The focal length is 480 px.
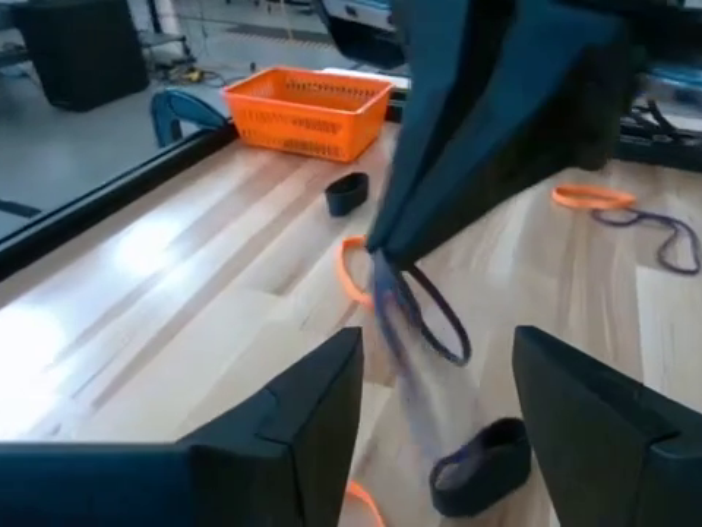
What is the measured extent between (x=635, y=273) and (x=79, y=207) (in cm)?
42.5

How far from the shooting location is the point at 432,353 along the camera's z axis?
274 millimetres

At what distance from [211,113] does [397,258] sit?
441 mm

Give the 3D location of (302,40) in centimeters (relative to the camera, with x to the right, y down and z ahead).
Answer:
(-44.4, -208.5, 450.1)

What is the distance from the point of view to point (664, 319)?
288 millimetres

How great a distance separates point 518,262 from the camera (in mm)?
342

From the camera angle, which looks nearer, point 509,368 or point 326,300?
point 509,368

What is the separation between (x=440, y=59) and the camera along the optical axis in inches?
5.16

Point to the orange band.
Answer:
(354, 271)

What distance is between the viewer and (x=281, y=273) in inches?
13.39

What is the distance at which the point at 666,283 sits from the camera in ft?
1.04

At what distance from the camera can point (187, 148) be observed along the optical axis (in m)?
0.48

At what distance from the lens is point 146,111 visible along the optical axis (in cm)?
320.1

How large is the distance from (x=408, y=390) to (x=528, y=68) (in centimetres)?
18.2

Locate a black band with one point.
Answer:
[481, 453]

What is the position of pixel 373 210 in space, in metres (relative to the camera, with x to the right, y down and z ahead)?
(0.021, -0.046, 0.409)

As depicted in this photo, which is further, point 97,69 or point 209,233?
point 97,69

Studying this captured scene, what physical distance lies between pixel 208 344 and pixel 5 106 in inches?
147.32

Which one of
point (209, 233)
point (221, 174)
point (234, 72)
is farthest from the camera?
point (234, 72)
